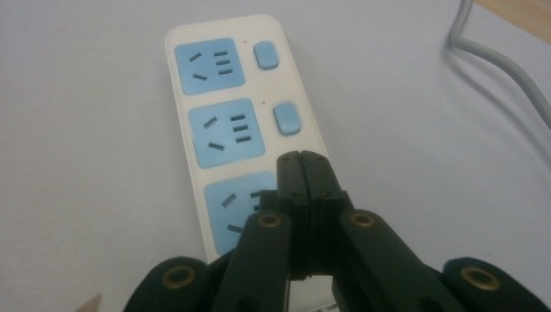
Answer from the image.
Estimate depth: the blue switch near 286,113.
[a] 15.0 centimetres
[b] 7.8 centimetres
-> a
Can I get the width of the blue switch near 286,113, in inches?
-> 0.5 inches
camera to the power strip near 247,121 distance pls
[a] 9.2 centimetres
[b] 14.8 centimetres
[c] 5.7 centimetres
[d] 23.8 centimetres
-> b
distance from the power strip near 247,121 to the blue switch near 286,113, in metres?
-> 0.021 metres
